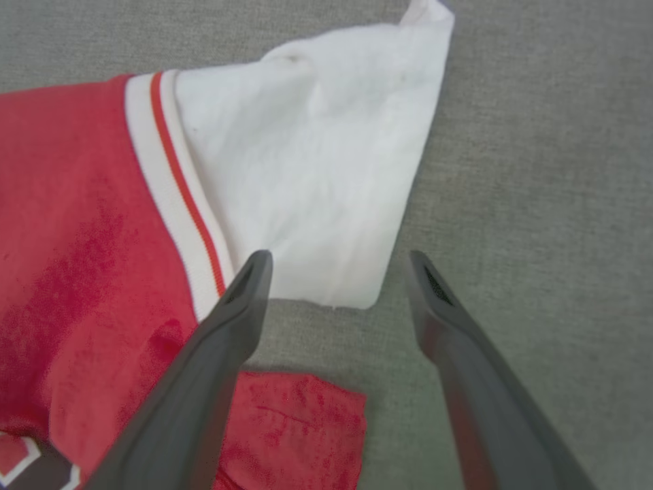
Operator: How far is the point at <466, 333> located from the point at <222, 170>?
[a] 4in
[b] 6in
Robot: a
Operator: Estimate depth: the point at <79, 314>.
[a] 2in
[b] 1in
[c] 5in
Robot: c
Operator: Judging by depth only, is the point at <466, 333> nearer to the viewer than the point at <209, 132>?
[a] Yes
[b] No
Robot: a
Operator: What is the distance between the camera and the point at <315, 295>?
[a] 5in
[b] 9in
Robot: a
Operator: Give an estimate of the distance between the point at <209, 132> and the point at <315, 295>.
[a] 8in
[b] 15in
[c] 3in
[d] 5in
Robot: c
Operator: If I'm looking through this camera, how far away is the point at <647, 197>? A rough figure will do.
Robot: 5in
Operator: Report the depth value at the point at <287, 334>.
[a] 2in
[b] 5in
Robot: b
